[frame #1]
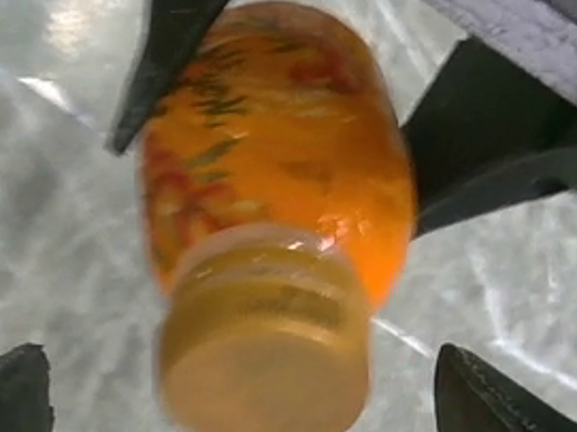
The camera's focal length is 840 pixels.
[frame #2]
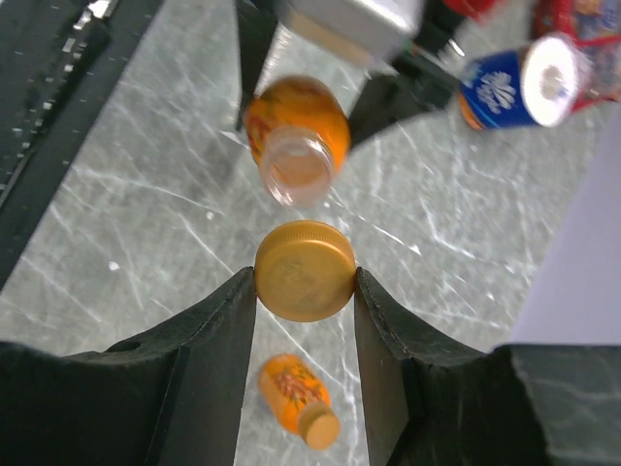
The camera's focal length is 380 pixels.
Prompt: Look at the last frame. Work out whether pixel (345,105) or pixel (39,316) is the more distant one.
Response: Pixel (345,105)

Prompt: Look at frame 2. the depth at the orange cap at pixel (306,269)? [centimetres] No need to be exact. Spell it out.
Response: Fourteen centimetres

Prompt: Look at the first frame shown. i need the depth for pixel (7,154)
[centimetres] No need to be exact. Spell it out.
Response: Thirty-eight centimetres

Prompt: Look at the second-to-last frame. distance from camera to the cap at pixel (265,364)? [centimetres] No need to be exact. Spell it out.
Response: Fourteen centimetres

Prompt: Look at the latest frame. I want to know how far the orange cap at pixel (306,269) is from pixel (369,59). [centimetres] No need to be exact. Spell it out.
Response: Eight centimetres

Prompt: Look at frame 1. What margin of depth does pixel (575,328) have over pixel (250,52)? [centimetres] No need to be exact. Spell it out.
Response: Thirty-eight centimetres

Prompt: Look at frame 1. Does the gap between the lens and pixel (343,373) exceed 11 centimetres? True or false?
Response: True

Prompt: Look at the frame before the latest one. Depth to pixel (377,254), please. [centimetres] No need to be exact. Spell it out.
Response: Seventeen centimetres

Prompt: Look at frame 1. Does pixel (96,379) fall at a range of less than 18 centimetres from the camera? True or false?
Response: False

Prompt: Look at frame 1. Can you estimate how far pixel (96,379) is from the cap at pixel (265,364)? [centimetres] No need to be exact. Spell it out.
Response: Twenty-nine centimetres

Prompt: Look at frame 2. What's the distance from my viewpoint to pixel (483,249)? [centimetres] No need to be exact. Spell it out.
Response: Sixty-two centimetres

